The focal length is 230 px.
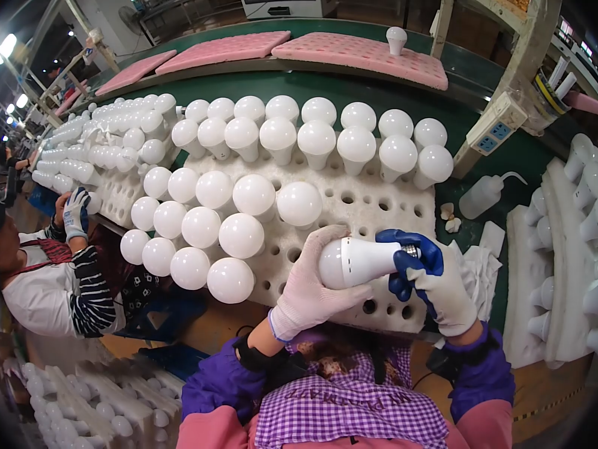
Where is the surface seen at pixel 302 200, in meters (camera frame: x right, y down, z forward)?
(0.004, -0.034, 0.321)

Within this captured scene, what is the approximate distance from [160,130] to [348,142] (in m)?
0.50

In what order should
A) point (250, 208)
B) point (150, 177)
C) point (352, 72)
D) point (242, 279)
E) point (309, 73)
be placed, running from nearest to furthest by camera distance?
point (242, 279) → point (250, 208) → point (150, 177) → point (352, 72) → point (309, 73)

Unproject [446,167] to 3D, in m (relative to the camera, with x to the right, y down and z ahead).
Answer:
(0.249, -0.094, 0.320)

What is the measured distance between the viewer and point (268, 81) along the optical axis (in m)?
0.69

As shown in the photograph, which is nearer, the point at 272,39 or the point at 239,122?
the point at 239,122

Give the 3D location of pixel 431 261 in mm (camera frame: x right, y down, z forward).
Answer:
(151, 43, 228)

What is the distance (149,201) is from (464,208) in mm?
667

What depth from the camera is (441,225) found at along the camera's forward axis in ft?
1.39

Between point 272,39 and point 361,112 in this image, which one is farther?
point 272,39

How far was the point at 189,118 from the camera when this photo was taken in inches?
16.86

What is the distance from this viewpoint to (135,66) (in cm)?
87.8

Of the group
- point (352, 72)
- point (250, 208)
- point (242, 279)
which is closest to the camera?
point (242, 279)

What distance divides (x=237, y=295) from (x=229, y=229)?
0.307 feet

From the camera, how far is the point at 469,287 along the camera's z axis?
0.35m

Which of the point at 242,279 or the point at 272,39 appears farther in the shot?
the point at 272,39

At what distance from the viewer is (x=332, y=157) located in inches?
17.41

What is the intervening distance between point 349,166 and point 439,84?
38.3 centimetres

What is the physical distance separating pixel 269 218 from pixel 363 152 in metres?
0.19

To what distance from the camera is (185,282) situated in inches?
12.00

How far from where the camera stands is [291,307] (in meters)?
0.25

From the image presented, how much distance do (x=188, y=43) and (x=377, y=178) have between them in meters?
1.54

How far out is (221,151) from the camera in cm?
45.4
